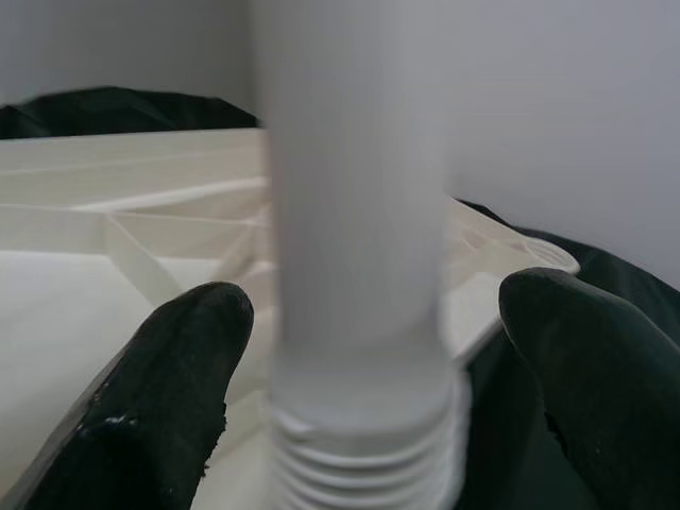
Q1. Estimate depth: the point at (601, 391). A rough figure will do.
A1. About 7 centimeters.

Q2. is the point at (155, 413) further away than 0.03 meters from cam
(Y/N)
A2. Y.

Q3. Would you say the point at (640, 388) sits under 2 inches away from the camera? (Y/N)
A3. N.

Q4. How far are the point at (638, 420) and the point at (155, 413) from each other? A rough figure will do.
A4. About 7 centimeters.

